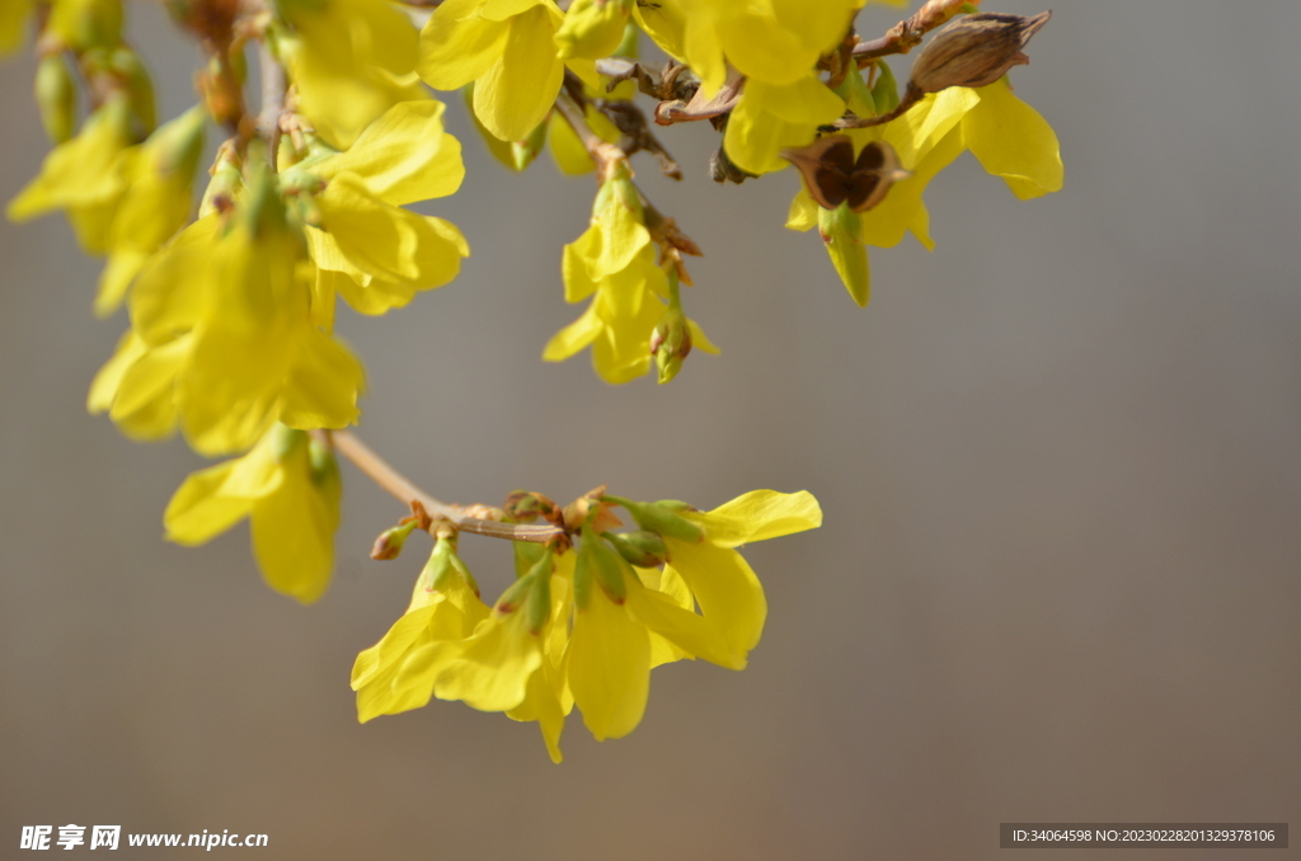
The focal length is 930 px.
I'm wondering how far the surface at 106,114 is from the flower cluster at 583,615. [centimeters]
7.3 centimeters.
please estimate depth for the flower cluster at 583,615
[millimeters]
115 millimeters.
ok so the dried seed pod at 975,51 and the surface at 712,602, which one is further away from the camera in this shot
The surface at 712,602.
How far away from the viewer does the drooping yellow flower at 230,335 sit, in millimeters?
83 millimeters.
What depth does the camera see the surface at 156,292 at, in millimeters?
80 millimeters.
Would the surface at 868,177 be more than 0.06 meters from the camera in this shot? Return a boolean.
True
